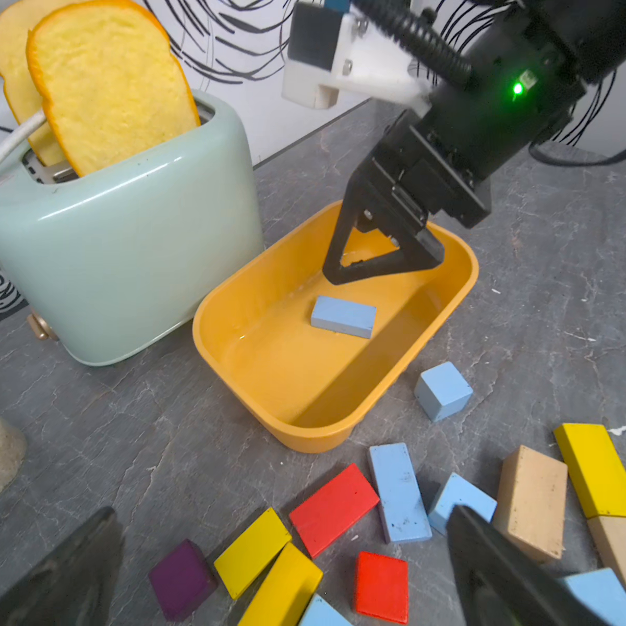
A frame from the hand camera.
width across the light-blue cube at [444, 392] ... 3.9 cm.
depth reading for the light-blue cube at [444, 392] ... 27.6 cm.
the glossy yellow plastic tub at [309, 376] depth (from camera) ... 32.3 cm.
